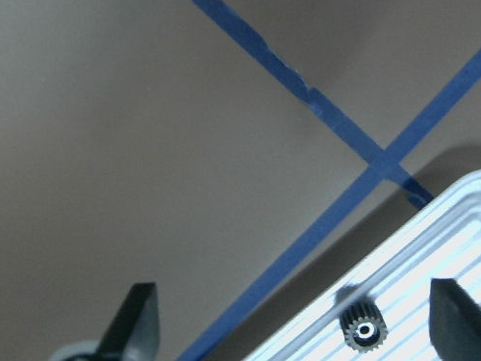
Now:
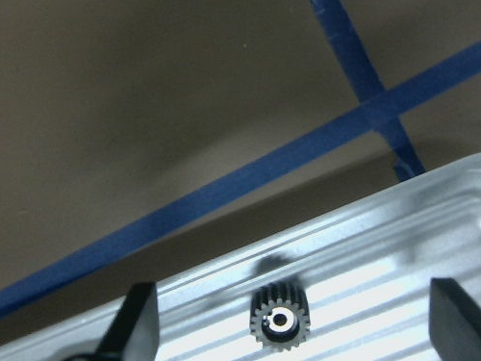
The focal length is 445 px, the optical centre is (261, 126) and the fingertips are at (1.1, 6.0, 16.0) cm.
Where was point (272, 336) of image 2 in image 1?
[363, 343]
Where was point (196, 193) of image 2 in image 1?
[276, 262]
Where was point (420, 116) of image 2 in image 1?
[414, 158]
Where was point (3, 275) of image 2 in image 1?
out of view
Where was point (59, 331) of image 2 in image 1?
out of view
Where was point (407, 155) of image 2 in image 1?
[414, 188]
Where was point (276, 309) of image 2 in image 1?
[360, 325]
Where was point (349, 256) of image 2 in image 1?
[398, 269]
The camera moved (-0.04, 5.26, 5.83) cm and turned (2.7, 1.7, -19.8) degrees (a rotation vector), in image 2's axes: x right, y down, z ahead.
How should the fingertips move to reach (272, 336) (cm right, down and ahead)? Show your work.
Same point in image 1: (363, 343)
Lens distortion: small
Corrected for the turn = (363, 343) rotated by (-2.7, -1.7, 19.8) degrees = (267, 389)
Parallax in y = 389 - 336 = 53 px
Pixels from centre = 389 - 126 = 263 px
Depth = (focal length * move down - pixels from centre * move ahead) / parallax = (445 * 5.26 - 263 * 5.83) / 53 = (2340.7 - 1533.29) / 53 = 807.41 / 53 = 15.2 cm
Right of the camera = (x - centre x) * depth / focal length = (272 - 261) * 15.2 / 445 = 0.4 cm
Down from the camera = (y - centre y) * depth / focal length = (336 - 126) * 15.2 / 445 = 7.2 cm
Offset = (right, down, depth) - fingertips = (0.4, 7.2, 15.2) - (1.1, 6.0, 16.0) = (-0.7, 1.2, -0.8) cm
Between the fingers? maybe
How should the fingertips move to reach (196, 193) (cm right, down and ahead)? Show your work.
Same point in image 1: (276, 262)
Lens distortion: small
Corrected for the turn = (276, 262) rotated by (-2.7, -1.7, 19.8) degrees = (212, 280)
Parallax in y = 280 - 193 = 87 px
Pixels from centre = 280 - 126 = 154 px
Depth = (focal length * move down - pixels from centre * move ahead) / parallax = (445 * 5.26 - 154 * 5.83) / 87 = (2340.7 - 897.82) / 87 = 1442.88 / 87 = 16.6 cm
Right of the camera = (x - centre x) * depth / focal length = (196 - 261) * 16.6 / 445 = -2.4 cm
Down from the camera = (y - centre y) * depth / focal length = (193 - 126) * 16.6 / 445 = 2.5 cm
Offset = (right, down, depth) - fingertips = (-2.4, 2.5, 16.6) - (1.1, 6.0, 16.0) = (-3.5, -3.5, 0.6) cm
Between the fingers? no
